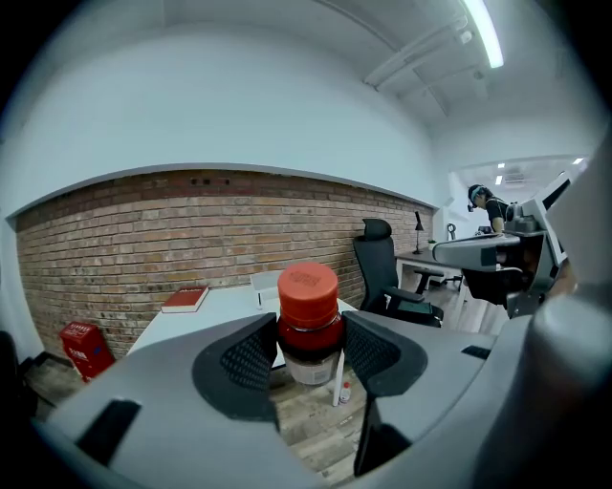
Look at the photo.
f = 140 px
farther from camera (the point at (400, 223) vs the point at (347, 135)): the point at (400, 223)
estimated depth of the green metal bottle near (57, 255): not in the image
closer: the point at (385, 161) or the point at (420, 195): the point at (385, 161)
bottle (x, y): (309, 325)
